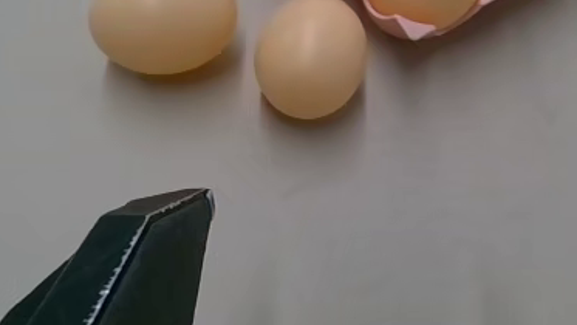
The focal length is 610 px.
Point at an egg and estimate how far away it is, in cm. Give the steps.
Location: (161, 17)
Edge pixels: (88, 16), (235, 16)
Apparent size = 235 - 88 = 147 px
Actual size ≈ 4.9 cm
Distance = focal length · actual size / apparent size = 610 · 4.9 / 147 = 20.3 cm
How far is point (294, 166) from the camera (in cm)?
21.9
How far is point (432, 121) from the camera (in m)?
0.243
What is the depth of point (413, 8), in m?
0.229
